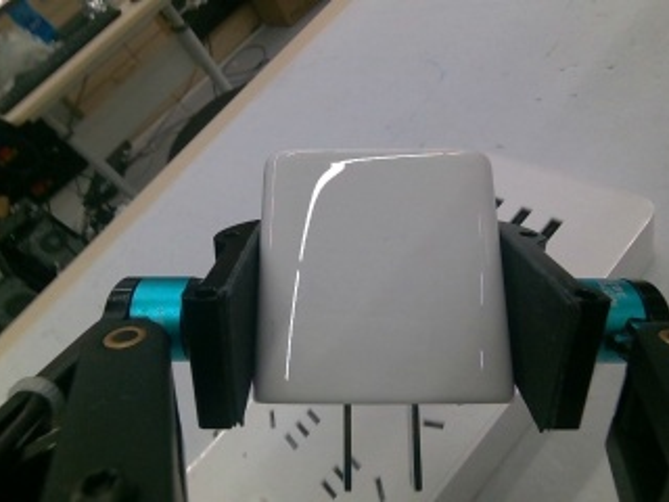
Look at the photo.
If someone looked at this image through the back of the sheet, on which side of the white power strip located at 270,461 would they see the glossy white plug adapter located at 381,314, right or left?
Left
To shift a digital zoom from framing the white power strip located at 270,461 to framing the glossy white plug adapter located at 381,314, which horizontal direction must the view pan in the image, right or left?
Right
